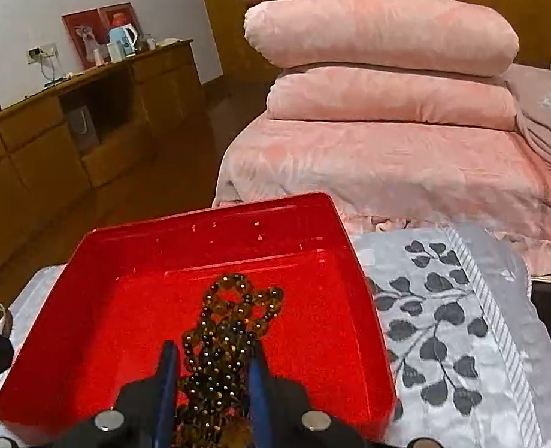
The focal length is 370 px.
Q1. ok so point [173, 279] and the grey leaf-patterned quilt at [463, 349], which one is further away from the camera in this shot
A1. Point [173, 279]

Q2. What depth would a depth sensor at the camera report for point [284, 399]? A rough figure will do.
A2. 8 centimeters

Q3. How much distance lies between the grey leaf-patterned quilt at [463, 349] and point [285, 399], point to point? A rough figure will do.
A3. 23 centimeters

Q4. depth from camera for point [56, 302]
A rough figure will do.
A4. 27 centimeters

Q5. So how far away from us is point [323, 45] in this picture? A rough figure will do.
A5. 77 centimeters

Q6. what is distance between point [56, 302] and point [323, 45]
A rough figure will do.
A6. 75 centimeters

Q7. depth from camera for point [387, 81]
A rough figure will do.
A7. 77 centimeters

